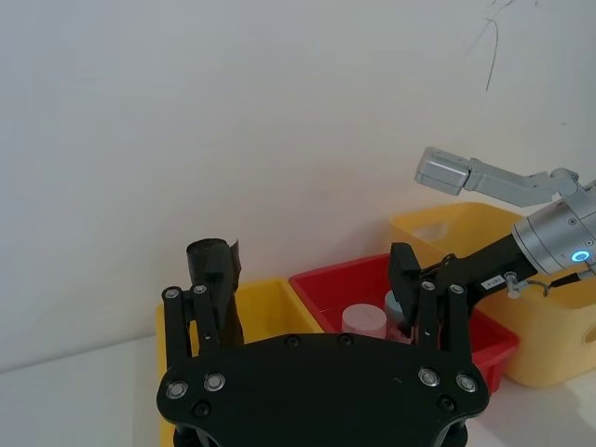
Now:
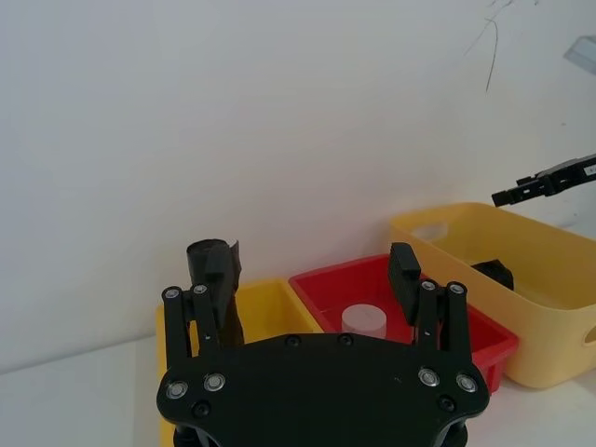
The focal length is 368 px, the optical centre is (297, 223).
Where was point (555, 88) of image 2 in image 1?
[555, 87]
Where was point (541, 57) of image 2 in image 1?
[541, 56]
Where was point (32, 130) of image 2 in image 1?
[30, 129]
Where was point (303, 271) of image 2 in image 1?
[302, 271]
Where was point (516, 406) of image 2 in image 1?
[516, 406]
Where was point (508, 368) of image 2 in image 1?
[509, 368]
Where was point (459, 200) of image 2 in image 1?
[459, 200]
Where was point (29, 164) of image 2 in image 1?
[27, 163]
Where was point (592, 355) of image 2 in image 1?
[593, 354]
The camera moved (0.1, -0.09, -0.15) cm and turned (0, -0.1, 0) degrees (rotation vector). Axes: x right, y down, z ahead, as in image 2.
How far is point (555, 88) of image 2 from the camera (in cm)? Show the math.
Same point in image 1: (555, 87)
Lens distortion: small
Without the rotation = (555, 87) rotated by (0, 0.1, 0) degrees = (556, 87)
Parallax in x = 556 − 555 = 1 px, too small to triangulate
Estimated depth ≈ 65.1 cm
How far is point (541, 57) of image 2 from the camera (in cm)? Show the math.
Same point in image 1: (541, 56)
Lens distortion: small
Without the rotation = (541, 56) rotated by (0, 0.1, 0) degrees = (542, 56)
Parallax in x = 542 − 541 = 1 px, too small to triangulate
Estimated depth ≈ 61.0 cm
